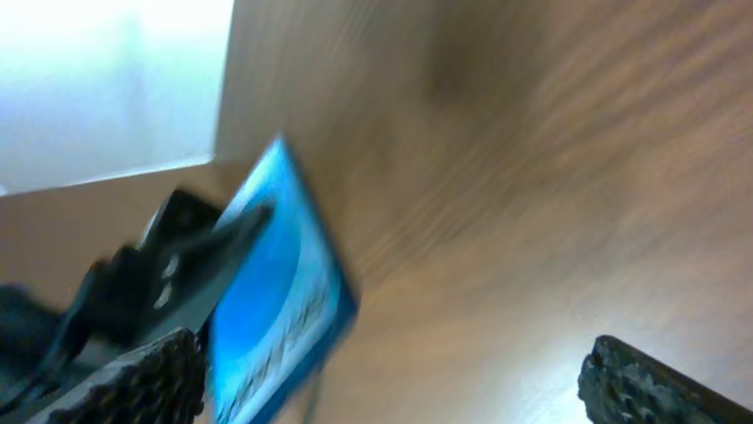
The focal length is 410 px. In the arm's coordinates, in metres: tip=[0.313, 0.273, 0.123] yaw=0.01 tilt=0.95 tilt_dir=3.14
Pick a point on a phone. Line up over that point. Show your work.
Phone: at (282, 292)
Where the gripper would land: (665, 213)
Gap right in the picture ≈ -0.070 m
Gap up in the picture ≈ -0.024 m
Picture right, in the arm's axes = (cos(yaw), sin(yaw)) = (cos(0.01), sin(0.01)) = (1.000, 0.010)
Picture up, in the arm's axes = (-sin(yaw), cos(yaw)) = (-0.010, 1.000)
Move = gap right × picture right + gap up × picture up = -0.070 × (1.000, 0.010) + (-0.024) × (-0.010, 1.000) = (-0.070, -0.025) m
Goal = tip + move = (0.313, 0.273) + (-0.070, -0.025) = (0.243, 0.248) m
Length of the move = √((-0.070)² + (-0.025)²) = 0.074 m
Lined up already (within 0.02 m)? 0.074 ≥ 0.02, so no
